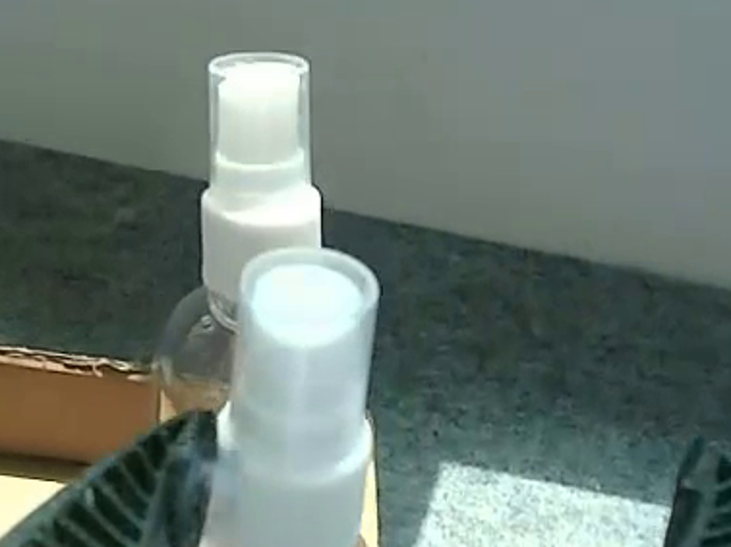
Answer this for the image: the point at (x=511, y=513) closer to the camera than the point at (x=687, y=57)?

Yes.

Answer this for the image: the point at (x=629, y=528) closer to the camera than the point at (x=4, y=209)?

Yes.

Answer this for the image: the point at (x=354, y=70) closer to the camera than the point at (x=321, y=449)?

No.

Tell me the distance from the viewpoint to the point at (x=584, y=138). Tell me briefly.

Roughly 0.332 m.

Length of the straight line joining the point at (x=629, y=528) and the point at (x=4, y=209)? Tell me briefly.

It comes to 0.245 m.

I'm wondering how far the point at (x=511, y=513) is from the point at (x=321, y=449). Tell me briefly.

~0.158 m

